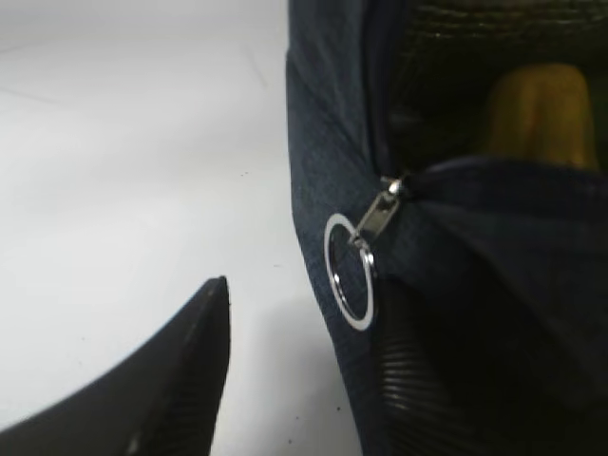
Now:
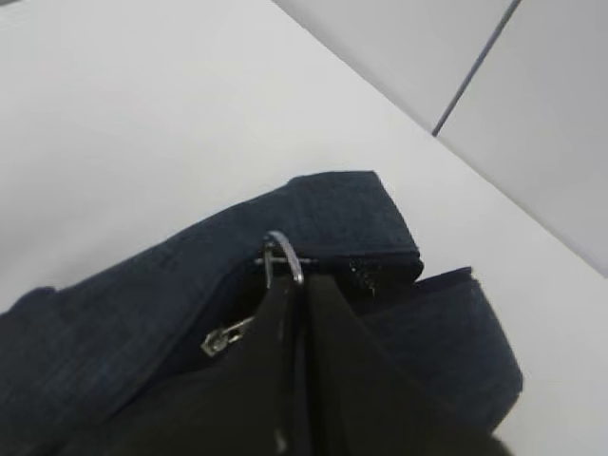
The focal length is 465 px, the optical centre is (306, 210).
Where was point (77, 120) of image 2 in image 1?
out of view
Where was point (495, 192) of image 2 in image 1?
out of view
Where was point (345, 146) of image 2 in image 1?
out of view
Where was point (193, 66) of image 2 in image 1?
out of view
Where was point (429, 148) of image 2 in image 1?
out of view
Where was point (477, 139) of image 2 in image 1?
out of view
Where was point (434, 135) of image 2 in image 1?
out of view
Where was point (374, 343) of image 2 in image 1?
on the gripper
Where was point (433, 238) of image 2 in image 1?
out of view
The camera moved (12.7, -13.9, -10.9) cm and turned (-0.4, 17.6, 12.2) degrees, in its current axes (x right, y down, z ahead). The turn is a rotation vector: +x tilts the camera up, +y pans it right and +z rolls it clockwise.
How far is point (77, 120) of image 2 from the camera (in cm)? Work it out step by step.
In image 1: out of view, so can't triangulate
Depth by eye ≈ 46.8 cm
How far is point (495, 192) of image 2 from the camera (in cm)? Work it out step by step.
In image 1: out of view, so can't triangulate
Depth by eye ≈ 50.0 cm
